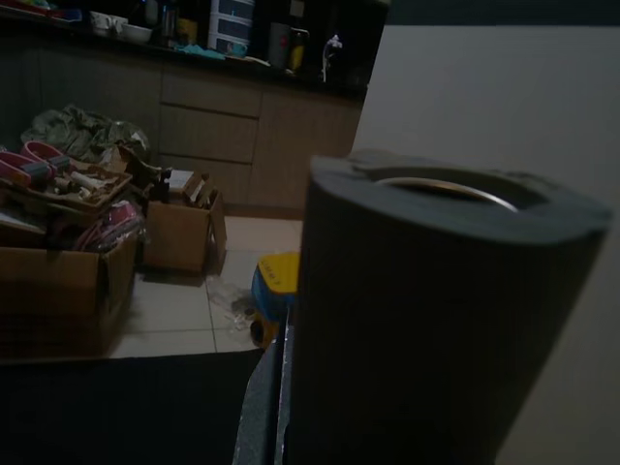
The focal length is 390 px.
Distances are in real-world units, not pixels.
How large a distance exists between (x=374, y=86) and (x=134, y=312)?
0.985 meters

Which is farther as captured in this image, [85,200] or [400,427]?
[85,200]

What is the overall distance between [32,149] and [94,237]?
293 millimetres

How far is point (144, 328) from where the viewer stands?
1189 mm

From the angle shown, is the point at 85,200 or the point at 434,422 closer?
the point at 434,422

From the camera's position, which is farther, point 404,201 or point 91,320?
point 91,320

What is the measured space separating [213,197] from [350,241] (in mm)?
1570

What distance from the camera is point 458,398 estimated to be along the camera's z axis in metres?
0.066

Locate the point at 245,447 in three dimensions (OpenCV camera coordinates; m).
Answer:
(-0.012, 0.042, 0.074)

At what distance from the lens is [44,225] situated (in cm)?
98.9

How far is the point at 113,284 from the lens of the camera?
3.387ft

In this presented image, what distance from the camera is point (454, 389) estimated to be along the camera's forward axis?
0.065 meters

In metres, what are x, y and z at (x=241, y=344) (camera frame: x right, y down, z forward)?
(-0.210, 0.368, 1.218)

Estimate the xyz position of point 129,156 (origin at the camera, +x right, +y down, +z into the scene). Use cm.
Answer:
(-65.4, -25.2, 142.7)

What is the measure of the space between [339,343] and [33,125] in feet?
5.733

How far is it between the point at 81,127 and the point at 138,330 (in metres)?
0.819

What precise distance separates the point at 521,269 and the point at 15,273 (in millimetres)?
1106

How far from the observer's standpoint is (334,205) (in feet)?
0.205

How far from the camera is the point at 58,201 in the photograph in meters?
0.993

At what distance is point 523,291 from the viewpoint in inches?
2.60

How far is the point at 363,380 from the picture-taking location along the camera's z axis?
67 mm

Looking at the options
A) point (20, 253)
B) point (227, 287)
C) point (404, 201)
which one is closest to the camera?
point (404, 201)

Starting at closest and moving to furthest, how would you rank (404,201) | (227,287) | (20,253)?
(404,201) < (20,253) < (227,287)
